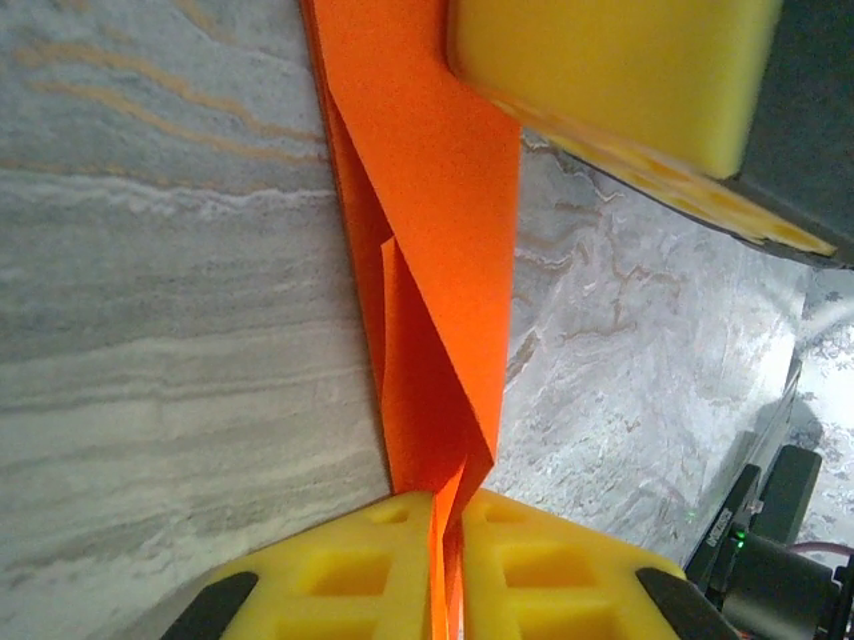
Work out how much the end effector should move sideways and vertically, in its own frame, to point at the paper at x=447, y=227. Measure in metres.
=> 0.001 metres to the right, 0.050 metres up
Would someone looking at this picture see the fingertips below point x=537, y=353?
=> yes
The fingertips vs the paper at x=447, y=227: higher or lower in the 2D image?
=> lower
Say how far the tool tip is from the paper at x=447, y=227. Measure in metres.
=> 0.051 metres
